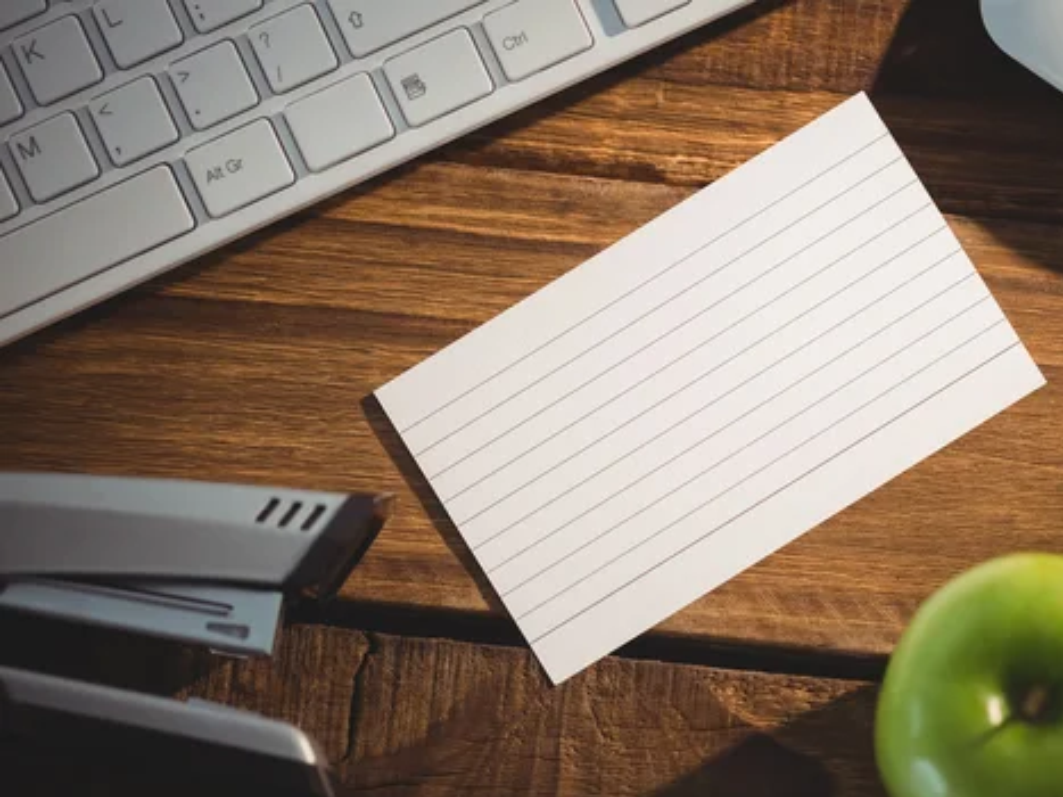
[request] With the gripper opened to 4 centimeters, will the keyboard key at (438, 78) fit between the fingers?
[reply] yes
